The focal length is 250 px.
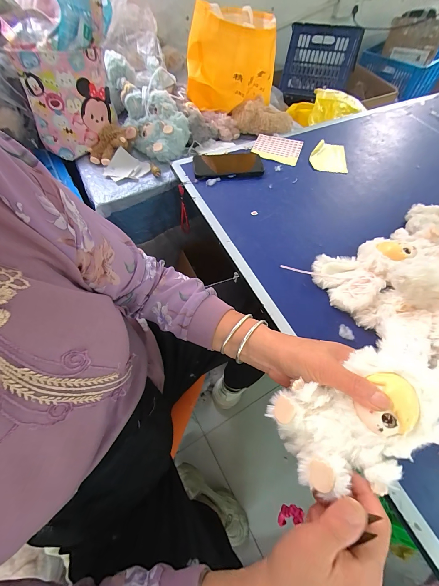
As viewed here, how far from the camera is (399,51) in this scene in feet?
5.08

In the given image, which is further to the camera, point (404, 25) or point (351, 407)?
point (404, 25)

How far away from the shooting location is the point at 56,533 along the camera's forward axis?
32.3cm

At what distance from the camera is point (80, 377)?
243 millimetres

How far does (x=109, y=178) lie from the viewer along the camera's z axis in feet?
1.97

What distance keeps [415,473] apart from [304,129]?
78.9 cm

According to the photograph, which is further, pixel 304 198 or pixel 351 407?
pixel 304 198

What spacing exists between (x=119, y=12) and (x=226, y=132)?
417mm

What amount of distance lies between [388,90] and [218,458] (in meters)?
1.94

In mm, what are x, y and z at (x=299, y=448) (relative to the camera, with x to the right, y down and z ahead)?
(82, 159, 255)

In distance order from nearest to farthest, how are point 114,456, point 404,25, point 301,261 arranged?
point 114,456, point 301,261, point 404,25

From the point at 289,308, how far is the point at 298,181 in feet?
1.11

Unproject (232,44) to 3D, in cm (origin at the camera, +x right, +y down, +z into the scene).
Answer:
(2.8, -55.6, 56.0)

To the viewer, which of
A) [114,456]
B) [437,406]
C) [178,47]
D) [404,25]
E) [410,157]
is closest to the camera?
[437,406]

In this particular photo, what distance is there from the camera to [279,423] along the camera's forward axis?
0.26 meters

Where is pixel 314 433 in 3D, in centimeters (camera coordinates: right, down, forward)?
(9.3, 13.8, 24.6)

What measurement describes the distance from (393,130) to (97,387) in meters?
0.96

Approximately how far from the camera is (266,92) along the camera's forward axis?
2.307ft

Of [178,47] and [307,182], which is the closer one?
[307,182]

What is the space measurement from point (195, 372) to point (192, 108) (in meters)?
0.67

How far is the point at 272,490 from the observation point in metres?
0.71

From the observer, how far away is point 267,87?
2.254 feet

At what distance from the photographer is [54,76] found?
20.12 inches
